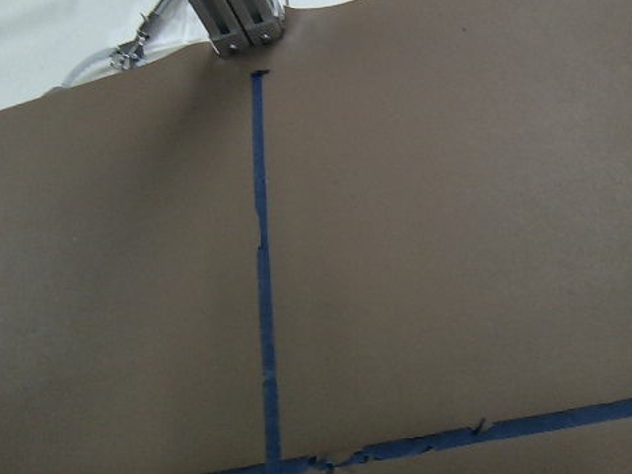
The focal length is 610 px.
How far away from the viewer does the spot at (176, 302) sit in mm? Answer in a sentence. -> Judging by eye, the spot at (176, 302) is 474 millimeters from the camera.
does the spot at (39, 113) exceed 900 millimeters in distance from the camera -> no
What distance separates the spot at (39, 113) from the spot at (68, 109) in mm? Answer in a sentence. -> distance from the spot at (39, 113) to the spot at (68, 109) is roughly 36 millimeters
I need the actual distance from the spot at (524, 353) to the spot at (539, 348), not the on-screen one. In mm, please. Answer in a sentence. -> The direct distance between the spot at (524, 353) and the spot at (539, 348) works out to 9 millimeters.
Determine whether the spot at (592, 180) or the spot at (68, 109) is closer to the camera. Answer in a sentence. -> Between the spot at (592, 180) and the spot at (68, 109), the one that comes first in depth is the spot at (592, 180).
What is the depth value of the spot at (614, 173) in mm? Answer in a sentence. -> The camera depth at the spot at (614, 173) is 404 millimeters.
